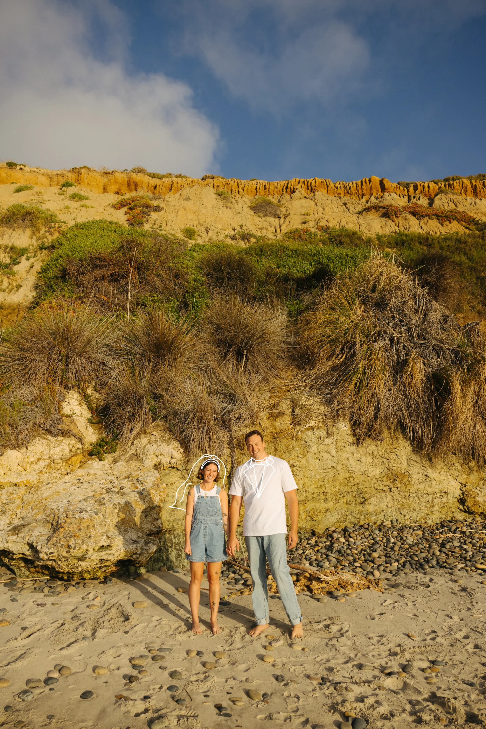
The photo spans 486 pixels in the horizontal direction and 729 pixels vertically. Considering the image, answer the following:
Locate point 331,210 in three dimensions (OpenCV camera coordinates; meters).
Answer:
(5.51, -9.59, 26.06)

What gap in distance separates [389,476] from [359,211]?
22.7 metres

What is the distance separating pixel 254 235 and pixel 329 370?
16.6 metres

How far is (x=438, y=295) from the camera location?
38.7 ft

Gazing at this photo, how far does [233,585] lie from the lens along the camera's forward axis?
508 cm

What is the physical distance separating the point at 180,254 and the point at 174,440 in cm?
890

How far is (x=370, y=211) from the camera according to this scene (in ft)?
83.8

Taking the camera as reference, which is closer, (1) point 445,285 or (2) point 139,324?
(2) point 139,324

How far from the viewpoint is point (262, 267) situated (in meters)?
14.4

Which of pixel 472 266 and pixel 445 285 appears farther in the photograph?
pixel 472 266

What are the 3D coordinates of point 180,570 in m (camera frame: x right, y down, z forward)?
(-0.83, 2.71, 5.50)

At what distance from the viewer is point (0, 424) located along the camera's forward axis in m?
5.80

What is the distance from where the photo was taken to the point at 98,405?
6.92 m

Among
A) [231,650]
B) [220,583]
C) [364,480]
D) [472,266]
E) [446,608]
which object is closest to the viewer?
[231,650]

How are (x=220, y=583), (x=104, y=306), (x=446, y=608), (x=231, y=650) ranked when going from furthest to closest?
(x=104, y=306) → (x=220, y=583) → (x=446, y=608) → (x=231, y=650)

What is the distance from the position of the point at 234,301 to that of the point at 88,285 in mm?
5189

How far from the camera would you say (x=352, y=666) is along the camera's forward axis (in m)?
3.27

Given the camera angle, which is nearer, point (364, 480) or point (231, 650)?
point (231, 650)

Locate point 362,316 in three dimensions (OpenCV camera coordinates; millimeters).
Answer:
(2272, -904, 7953)

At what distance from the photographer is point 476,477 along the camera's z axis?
7.10 metres

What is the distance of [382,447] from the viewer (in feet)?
23.1

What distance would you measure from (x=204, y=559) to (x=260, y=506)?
28.9 inches

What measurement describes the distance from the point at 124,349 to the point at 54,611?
451 cm
